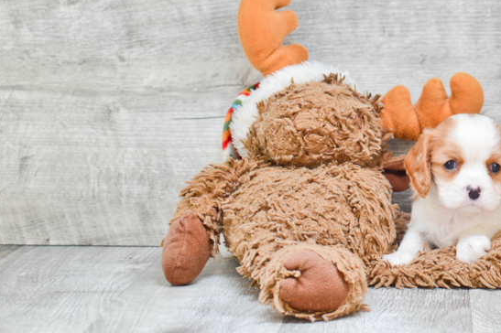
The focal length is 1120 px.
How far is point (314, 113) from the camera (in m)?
1.061
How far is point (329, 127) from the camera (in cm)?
106.7
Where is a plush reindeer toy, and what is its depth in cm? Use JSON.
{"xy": [305, 176], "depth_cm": 107.2}
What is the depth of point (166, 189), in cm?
120.2
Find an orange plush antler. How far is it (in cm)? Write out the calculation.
Location: (430, 105)
Endpoints: (382, 121), (481, 89)
Span in the image = sqrt((481 - 382)**2 + (121 - 89)**2) = 104 px
Actual span ~ 10.5 cm
Depth = focal length * actual span / span in the image = 1120 * 10.5 / 104 = 113.1 cm
